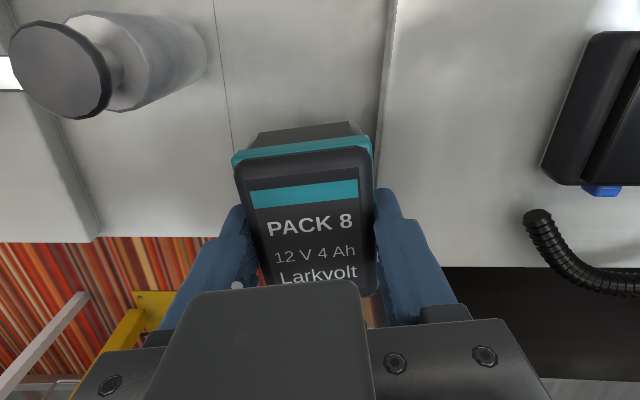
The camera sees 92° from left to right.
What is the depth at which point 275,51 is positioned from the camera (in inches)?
6.65

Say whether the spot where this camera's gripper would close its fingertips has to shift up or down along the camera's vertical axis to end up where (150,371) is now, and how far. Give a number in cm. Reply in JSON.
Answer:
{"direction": "down", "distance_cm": 2.8}

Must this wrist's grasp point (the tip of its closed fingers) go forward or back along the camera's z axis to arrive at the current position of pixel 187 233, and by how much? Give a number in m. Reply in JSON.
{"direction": "forward", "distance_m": 0.071}

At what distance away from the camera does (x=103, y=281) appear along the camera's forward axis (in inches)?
49.35

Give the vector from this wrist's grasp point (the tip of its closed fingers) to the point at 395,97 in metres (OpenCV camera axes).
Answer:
(0.044, -0.065, 0.008)

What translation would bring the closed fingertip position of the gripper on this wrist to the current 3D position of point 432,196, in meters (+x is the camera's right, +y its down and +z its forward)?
(0.075, -0.012, 0.039)

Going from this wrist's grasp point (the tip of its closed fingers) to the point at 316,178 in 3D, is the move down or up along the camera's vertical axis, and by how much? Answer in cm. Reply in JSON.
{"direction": "up", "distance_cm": 1.8}

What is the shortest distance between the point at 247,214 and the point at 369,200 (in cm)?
5.3

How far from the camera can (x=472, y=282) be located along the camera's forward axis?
0.26 meters

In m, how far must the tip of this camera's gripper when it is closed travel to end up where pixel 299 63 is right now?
0.09

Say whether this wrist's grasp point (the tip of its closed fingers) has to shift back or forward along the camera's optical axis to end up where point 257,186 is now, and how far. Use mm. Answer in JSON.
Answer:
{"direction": "back", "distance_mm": 33}

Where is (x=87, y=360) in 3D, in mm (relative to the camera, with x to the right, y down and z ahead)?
(-1142, 789, 1513)

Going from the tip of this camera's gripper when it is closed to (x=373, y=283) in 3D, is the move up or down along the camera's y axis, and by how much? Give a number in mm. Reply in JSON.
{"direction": "down", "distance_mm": 32}

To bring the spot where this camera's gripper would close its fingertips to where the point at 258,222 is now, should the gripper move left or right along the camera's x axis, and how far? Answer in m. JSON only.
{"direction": "left", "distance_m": 0.024}

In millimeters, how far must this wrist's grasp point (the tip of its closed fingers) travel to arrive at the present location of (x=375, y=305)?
596

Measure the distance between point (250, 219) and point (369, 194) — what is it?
0.171 ft

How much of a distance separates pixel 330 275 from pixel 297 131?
72mm

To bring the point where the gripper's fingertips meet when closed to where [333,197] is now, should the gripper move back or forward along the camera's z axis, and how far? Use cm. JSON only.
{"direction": "back", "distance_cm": 3.1}

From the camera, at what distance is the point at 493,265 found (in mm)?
225

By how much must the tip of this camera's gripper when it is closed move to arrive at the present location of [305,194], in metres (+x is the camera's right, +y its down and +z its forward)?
(-0.003, -0.012, -0.032)
